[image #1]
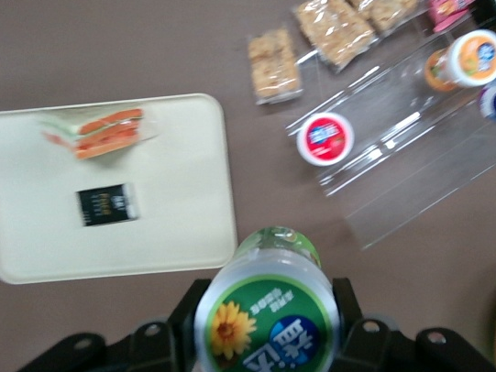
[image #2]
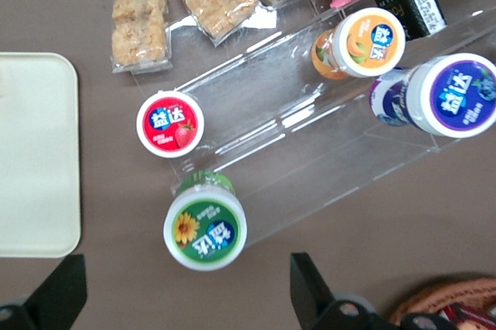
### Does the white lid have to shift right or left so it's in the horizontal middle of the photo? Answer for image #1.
left

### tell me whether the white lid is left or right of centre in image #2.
left

